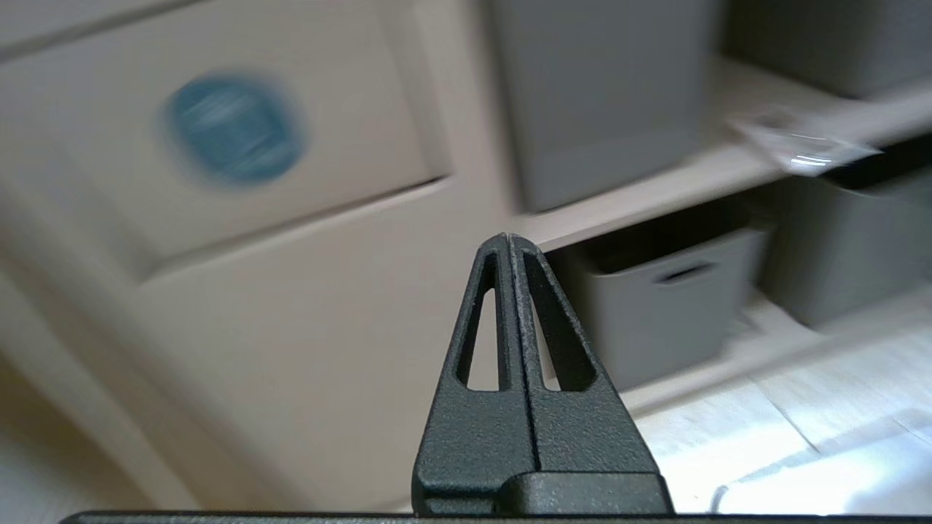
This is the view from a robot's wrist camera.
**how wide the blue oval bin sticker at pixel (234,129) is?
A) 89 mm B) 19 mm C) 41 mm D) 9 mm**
A

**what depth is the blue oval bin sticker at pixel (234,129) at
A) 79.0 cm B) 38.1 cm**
B

